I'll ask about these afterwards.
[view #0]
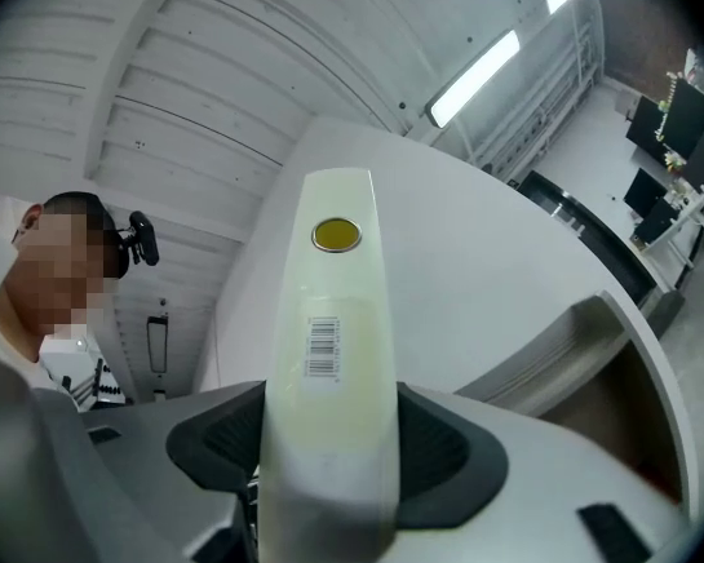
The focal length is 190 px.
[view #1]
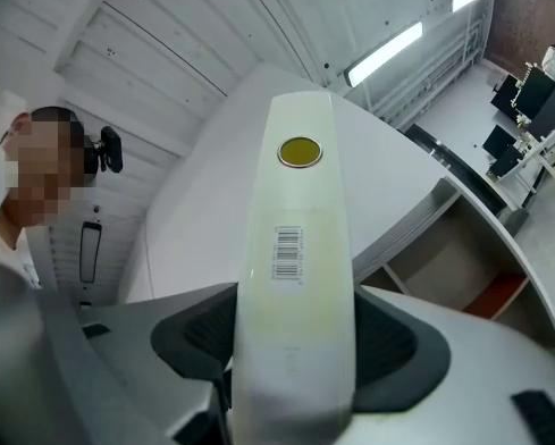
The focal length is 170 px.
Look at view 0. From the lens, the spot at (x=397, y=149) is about 22 in away.
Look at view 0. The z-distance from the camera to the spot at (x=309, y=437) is 3 in.
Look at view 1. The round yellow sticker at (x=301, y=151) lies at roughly 4 in from the camera.
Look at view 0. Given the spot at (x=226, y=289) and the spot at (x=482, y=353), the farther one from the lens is the spot at (x=226, y=289).
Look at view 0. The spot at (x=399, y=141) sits 22 in from the camera.
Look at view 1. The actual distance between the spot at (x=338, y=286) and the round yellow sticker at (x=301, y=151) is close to 3 in.
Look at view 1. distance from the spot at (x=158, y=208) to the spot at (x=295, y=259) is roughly 76 in
